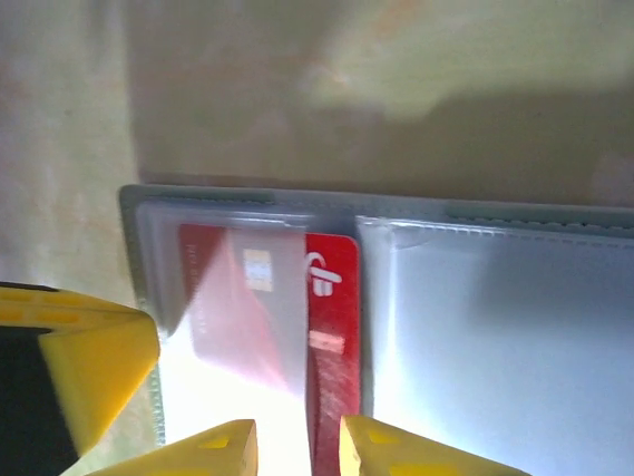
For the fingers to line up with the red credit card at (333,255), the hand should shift 0.8 cm to the right.
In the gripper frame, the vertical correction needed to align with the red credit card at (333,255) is 3.3 cm up.
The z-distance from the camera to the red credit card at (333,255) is 9.9 cm.
